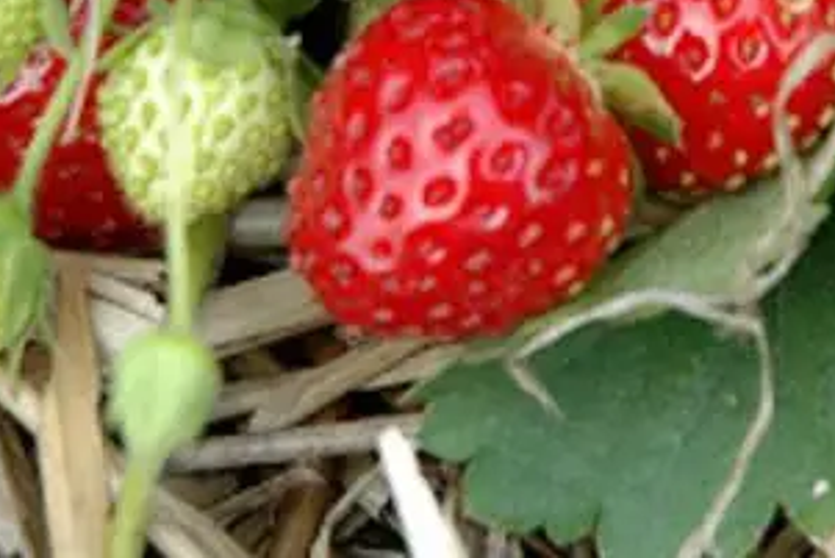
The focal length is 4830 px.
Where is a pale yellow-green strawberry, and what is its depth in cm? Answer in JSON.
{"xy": [198, 109], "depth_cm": 39.6}
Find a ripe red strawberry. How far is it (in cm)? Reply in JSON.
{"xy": [29, 90], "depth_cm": 41.4}
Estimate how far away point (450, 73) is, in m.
0.388
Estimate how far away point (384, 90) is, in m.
0.390
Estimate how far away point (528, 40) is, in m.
0.395
